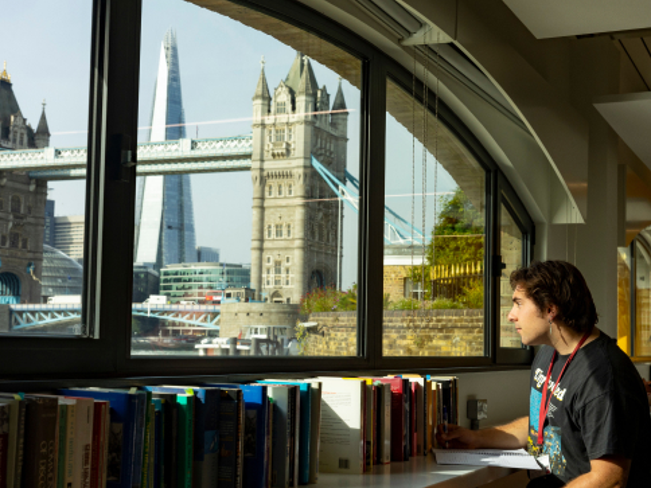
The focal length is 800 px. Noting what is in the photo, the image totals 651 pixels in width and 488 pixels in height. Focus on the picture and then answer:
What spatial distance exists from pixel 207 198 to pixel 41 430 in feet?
4.80

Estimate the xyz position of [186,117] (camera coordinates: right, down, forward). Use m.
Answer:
(-0.49, -0.44, 2.82)

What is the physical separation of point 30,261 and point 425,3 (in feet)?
7.04

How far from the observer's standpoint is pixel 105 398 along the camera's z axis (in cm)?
184

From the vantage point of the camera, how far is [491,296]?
5.26 meters

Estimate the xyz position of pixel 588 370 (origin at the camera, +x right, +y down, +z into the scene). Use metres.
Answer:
(0.82, 0.39, 2.51)

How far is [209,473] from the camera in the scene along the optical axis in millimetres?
2052

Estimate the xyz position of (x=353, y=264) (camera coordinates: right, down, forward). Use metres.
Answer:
(0.13, 0.10, 3.76)

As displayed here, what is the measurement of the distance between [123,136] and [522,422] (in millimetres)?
1978

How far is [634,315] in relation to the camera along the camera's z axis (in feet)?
32.2

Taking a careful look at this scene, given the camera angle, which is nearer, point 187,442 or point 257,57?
point 187,442

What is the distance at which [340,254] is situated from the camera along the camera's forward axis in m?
3.69

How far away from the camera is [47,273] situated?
2328mm

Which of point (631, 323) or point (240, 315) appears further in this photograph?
point (631, 323)

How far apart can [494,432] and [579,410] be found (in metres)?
0.83

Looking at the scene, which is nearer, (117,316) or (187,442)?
(187,442)

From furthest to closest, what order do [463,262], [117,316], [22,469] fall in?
[463,262]
[117,316]
[22,469]

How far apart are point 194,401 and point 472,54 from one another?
8.36 feet

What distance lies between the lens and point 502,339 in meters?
5.39

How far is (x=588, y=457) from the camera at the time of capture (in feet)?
8.07

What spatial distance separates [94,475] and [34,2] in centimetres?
140

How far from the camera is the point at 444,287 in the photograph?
15.6ft

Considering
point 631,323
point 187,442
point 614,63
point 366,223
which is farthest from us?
point 631,323
